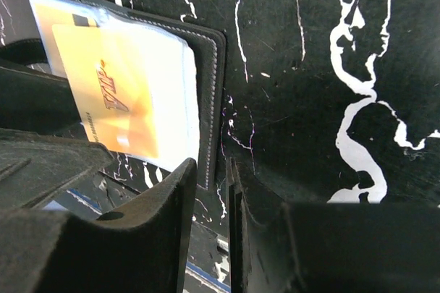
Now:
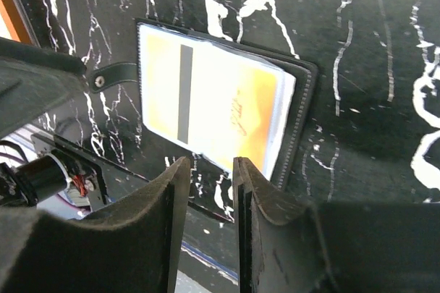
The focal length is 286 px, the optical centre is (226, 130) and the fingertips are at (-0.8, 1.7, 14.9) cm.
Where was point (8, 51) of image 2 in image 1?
out of view
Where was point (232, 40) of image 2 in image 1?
out of view
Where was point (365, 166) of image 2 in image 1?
[285, 145]
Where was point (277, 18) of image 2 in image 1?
out of view
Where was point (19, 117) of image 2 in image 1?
out of view
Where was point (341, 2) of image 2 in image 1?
out of view
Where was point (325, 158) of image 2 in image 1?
[242, 135]
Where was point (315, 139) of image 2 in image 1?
[228, 112]
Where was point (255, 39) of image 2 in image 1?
out of view
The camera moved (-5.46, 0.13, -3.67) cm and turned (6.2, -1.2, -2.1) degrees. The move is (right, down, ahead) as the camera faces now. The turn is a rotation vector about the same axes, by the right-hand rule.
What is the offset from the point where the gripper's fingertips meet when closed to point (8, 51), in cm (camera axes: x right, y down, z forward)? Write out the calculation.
In image 1: out of view, so can't triangulate
Depth ~ 21.4 cm
Right of the camera ~ -16.6 cm
Down from the camera ~ -6.0 cm
Offset = (right, down, depth) - fingertips = (-16.6, -6.0, 21.4) - (-0.8, 1.7, 14.9) = (-15.8, -7.7, 6.5) cm
Between the fingers? no
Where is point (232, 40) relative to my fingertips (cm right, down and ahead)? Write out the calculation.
In image 1: out of view, so can't triangulate
Depth ~ 19.6 cm
Right of the camera = (x - centre x) * depth / focal length = (232 - 226) * 19.6 / 286 = 0.4 cm
Down from the camera = (y - centre y) * depth / focal length = (40 - 130) * 19.6 / 286 = -6.2 cm
Offset = (right, down, depth) - fingertips = (0.4, -6.2, 19.6) - (-0.8, 1.7, 14.9) = (1.2, -7.9, 4.7) cm
Between the fingers? no
